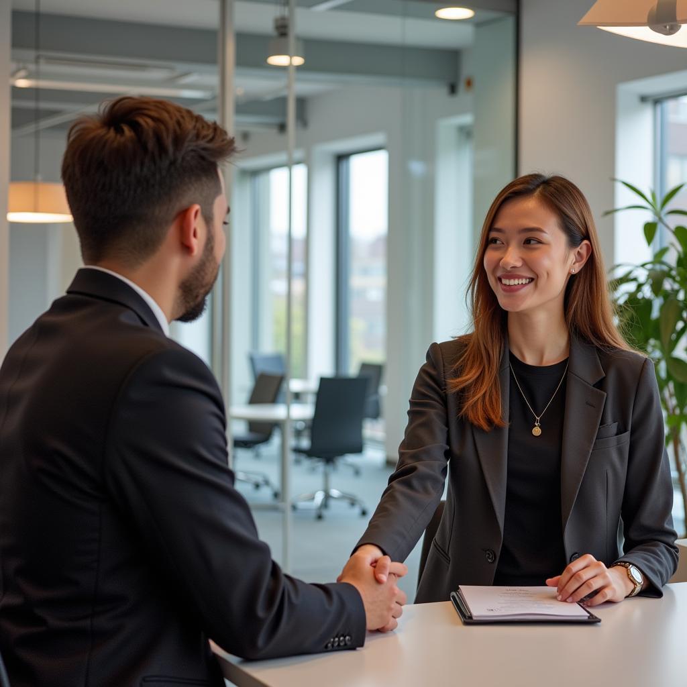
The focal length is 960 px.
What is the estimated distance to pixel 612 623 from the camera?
1.65 m

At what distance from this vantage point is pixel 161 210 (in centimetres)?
137

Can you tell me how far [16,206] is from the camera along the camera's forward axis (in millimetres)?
4258

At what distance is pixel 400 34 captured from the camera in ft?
16.8

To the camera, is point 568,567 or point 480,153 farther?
point 480,153

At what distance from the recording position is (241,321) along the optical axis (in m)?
5.81

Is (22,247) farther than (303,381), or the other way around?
(303,381)

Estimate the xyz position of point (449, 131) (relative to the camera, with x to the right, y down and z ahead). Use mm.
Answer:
(595, -1185, 5352)

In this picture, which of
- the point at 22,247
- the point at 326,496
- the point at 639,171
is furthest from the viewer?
the point at 326,496

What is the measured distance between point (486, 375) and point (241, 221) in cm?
325

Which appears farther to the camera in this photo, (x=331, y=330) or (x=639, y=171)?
(x=331, y=330)

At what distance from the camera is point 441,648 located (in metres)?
1.50

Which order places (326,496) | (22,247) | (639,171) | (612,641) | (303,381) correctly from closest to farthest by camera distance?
(612,641), (22,247), (639,171), (326,496), (303,381)

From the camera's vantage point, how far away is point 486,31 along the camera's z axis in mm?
5410

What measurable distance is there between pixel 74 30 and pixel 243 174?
2.11m

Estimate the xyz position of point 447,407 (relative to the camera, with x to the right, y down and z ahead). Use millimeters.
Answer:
(241, 148, 2207)

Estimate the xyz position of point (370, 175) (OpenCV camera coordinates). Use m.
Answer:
(0.27, -1.68, 9.57)

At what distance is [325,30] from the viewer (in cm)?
485

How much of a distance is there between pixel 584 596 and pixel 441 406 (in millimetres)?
594

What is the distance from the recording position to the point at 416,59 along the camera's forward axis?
17.3 feet

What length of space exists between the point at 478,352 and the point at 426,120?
3.23m

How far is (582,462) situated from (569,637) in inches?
22.7

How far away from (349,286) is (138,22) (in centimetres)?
570
